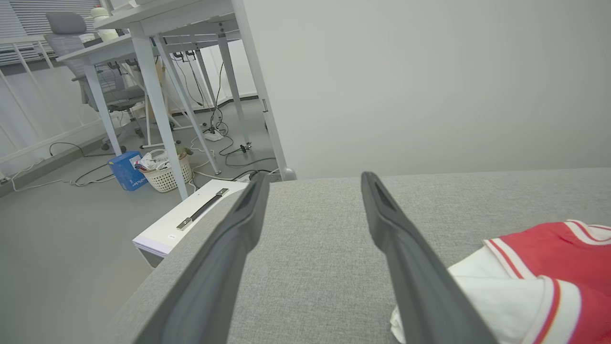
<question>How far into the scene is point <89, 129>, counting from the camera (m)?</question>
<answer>Close to 2.233 m.</answer>
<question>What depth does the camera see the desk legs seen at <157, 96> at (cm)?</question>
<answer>Somewhere near 84.9 cm.</answer>
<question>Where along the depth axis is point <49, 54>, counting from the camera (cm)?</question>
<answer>Estimated at 190.3 cm.</answer>
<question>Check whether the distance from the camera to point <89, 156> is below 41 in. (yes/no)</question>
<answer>no</answer>
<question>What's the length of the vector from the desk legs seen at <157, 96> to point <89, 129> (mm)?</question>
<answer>Close to 2108 mm.</answer>
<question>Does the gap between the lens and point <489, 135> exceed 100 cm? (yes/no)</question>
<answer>no</answer>
